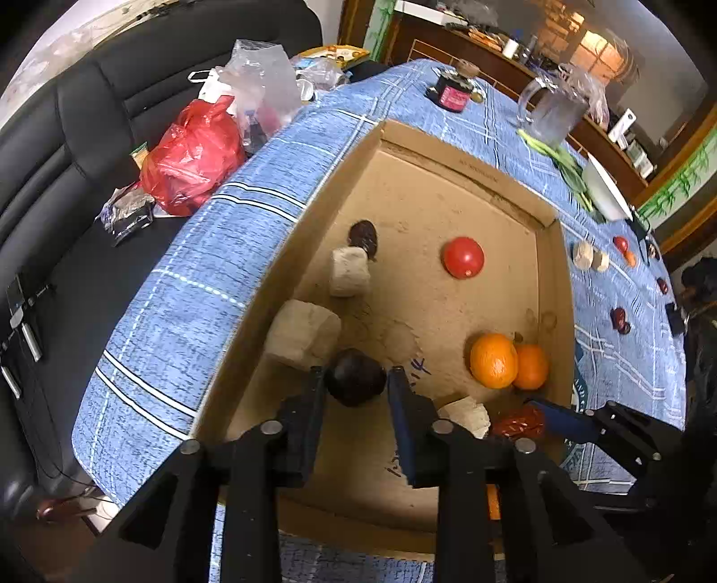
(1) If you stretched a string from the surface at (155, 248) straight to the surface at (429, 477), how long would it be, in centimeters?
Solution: Roughly 65.9 cm
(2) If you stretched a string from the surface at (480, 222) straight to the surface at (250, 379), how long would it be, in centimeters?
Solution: Roughly 22.7 cm
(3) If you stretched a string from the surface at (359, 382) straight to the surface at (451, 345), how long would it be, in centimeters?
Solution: Roughly 8.3 cm
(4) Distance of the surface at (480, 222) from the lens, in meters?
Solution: Roughly 0.231 m
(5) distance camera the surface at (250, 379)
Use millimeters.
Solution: Roughly 139 mm
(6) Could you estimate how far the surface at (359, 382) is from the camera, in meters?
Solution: Roughly 0.117 m
